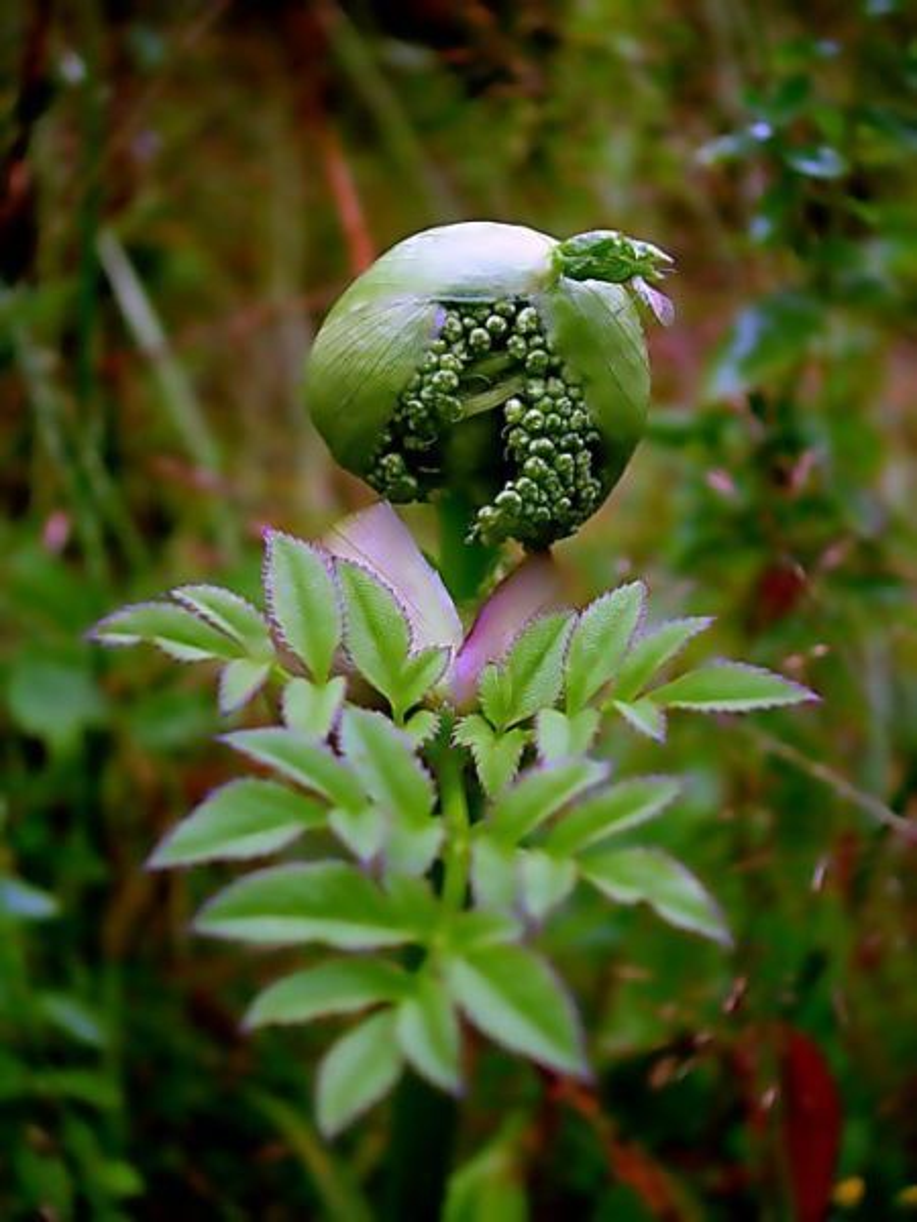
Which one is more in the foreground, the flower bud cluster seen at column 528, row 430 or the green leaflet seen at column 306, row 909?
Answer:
the green leaflet
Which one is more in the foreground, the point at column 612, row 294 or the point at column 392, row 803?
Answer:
the point at column 392, row 803
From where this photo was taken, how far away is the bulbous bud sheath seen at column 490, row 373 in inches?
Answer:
14.4 inches
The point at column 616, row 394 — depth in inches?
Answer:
14.3 inches
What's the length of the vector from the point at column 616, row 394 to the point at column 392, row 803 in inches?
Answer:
3.4 inches
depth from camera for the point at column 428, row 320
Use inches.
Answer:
14.2 inches
